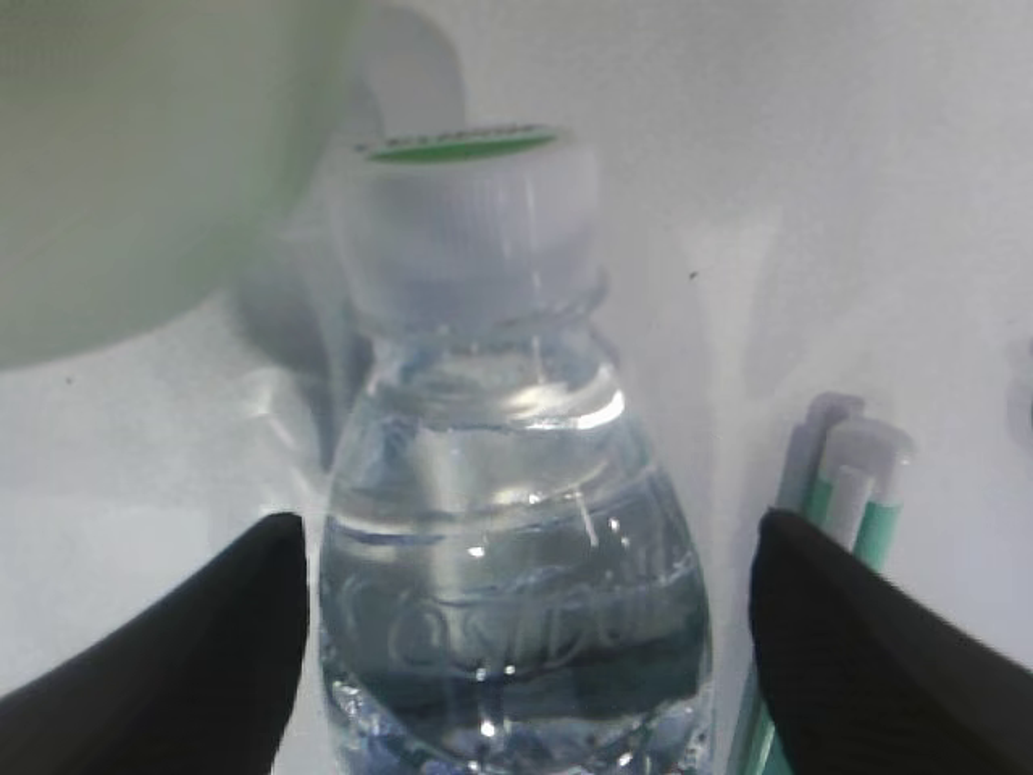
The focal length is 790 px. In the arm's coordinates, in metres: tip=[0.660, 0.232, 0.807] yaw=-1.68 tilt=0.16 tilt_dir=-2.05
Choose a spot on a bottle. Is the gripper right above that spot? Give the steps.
Bottle: at (507, 431)
Going straight down, the gripper lands at: (507, 473)
Gap right in the image ~ -0.002 m
Gap up in the image ~ 0.017 m
Image right, in the arm's axes = (cos(yaw), sin(yaw)) = (cos(-1.68), sin(-1.68)) = (-0.109, -0.994)
Image up, in the arm's axes = (-sin(yaw), cos(yaw)) = (0.994, -0.109)
Move = gap right * image right + gap up * image up = -0.002 * (-0.109, -0.994) + 0.017 * (0.994, -0.109) = (0.017, 0.000) m
Target = tip + move = (0.660, 0.232) + (0.017, 0.000) = (0.677, 0.232) m
Length of the move = sqrt(0.017**2 + 0.000**2) = 0.017 m
Lined up (within 0.02 m)? 0.017 < 0.02, so yes
